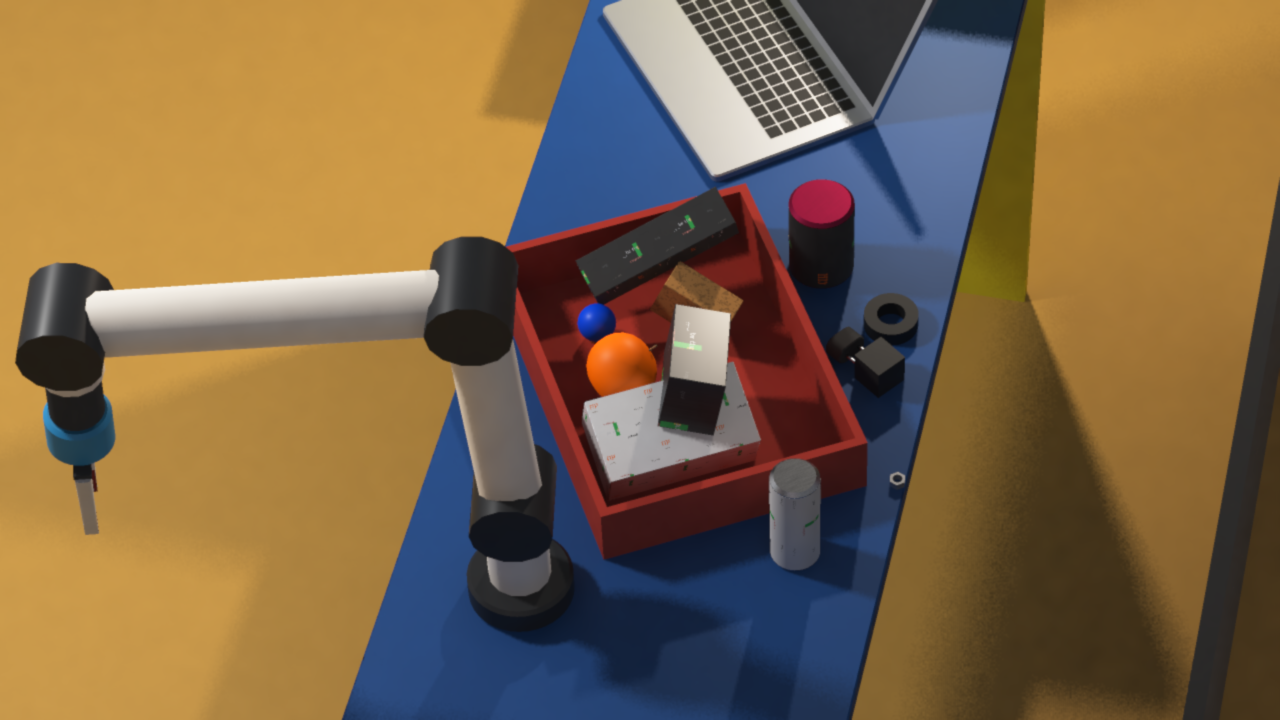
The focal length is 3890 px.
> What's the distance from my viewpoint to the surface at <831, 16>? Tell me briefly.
The camera is 4.62 metres from the surface at <831, 16>.
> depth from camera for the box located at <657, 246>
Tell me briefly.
That's 4.31 metres.
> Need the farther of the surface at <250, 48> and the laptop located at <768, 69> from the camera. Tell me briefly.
The surface at <250, 48>, I'd say.
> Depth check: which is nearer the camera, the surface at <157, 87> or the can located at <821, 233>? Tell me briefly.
The can located at <821, 233> sits closer.
